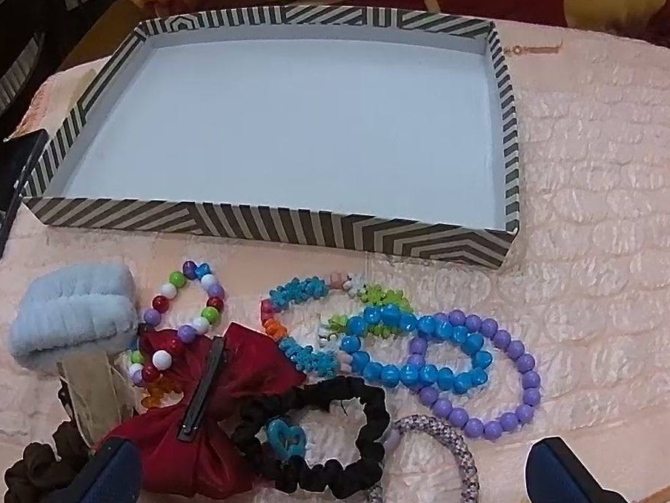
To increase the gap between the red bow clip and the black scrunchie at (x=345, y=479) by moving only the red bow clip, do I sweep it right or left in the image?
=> left
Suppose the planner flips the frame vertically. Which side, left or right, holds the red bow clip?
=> left
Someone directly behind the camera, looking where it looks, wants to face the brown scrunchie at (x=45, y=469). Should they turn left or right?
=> left
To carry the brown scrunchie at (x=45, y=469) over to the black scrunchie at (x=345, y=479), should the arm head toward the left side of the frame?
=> no
